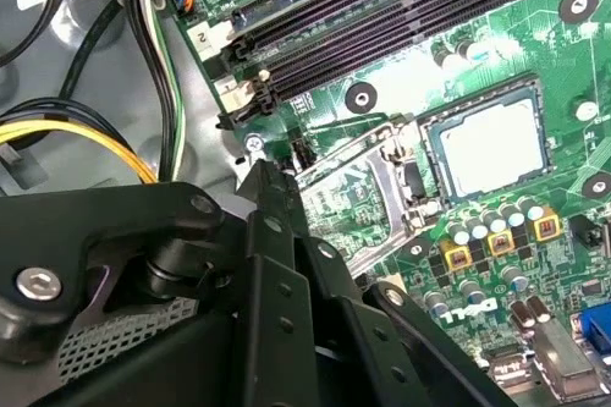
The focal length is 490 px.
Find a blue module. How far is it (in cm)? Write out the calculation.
Position in the image: (603, 320)
Edges: (603, 304), (603, 353)
Apparent size = 353 - 304 = 49 px
True size ≈ 2.3 cm
Distance = focal length * true size / apparent size = 490 * 2.3 / 49 = 23.0 cm
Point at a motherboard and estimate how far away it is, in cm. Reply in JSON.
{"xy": [431, 78], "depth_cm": 17.6}
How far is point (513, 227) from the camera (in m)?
0.207
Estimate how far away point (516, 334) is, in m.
0.240
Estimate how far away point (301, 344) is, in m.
0.082
